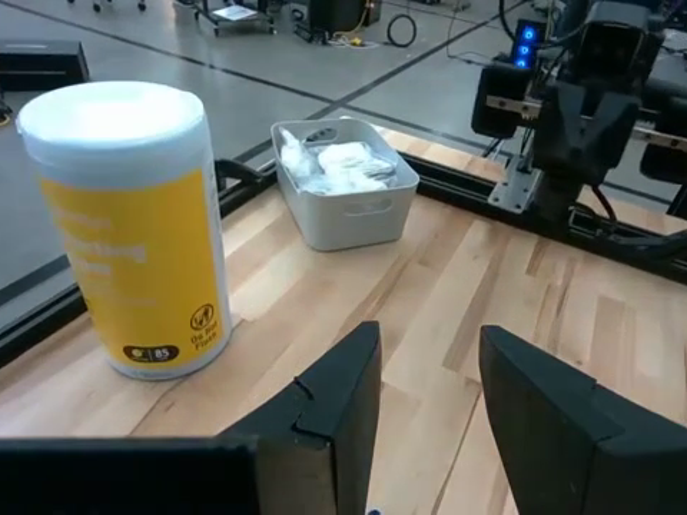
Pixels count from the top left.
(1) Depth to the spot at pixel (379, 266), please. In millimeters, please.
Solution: 533
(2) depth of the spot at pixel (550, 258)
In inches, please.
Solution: 22.3
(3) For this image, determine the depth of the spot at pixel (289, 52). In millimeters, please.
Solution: 3890
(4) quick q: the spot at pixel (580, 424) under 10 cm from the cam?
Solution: Yep
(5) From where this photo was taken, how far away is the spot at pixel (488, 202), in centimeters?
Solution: 62.3
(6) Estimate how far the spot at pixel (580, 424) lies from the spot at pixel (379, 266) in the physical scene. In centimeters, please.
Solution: 47.4
